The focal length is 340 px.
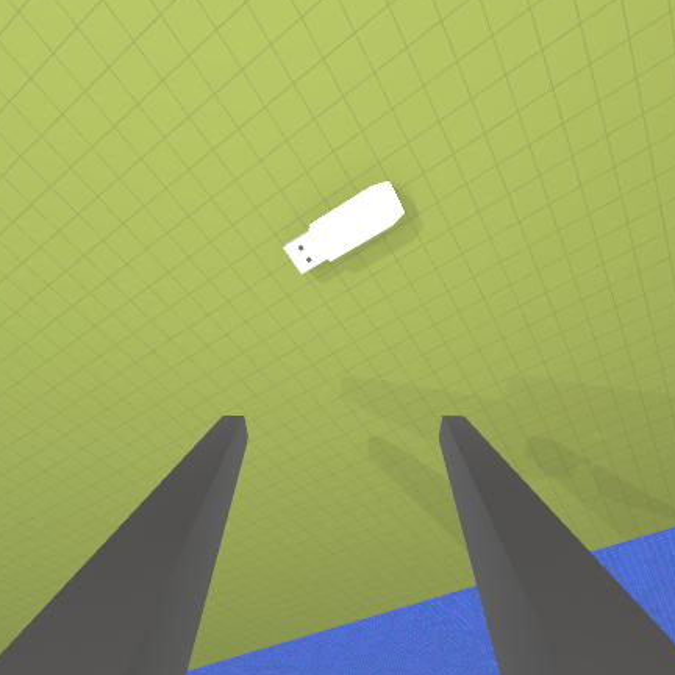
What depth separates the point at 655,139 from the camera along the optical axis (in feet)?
0.365

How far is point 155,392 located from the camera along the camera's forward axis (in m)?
0.169

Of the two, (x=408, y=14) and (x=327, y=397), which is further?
(x=327, y=397)

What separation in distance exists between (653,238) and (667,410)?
9.7 cm

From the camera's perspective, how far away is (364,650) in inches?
73.64

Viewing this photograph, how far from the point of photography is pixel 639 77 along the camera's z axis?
103 millimetres

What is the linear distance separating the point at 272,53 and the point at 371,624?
2201mm

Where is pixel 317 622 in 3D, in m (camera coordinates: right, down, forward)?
(-0.016, 0.235, 0.290)

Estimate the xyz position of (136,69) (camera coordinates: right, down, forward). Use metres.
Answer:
(-0.062, -0.082, 0.105)

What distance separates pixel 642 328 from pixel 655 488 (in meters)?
0.119

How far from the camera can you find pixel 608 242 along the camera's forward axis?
129 millimetres

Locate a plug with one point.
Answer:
(346, 227)

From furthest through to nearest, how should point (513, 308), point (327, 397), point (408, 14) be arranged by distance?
point (327, 397) → point (513, 308) → point (408, 14)

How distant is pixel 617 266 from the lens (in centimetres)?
13.3

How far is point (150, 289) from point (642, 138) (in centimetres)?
18.7

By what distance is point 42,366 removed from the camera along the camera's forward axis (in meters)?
0.162

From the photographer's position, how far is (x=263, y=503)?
21.2cm

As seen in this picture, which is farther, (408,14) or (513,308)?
(513,308)
